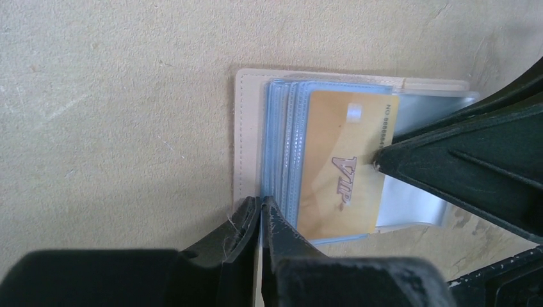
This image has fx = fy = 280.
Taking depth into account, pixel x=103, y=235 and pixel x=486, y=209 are 0.185 m apart.
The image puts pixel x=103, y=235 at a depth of 0.130 m.
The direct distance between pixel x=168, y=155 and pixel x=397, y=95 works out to 0.127 m.
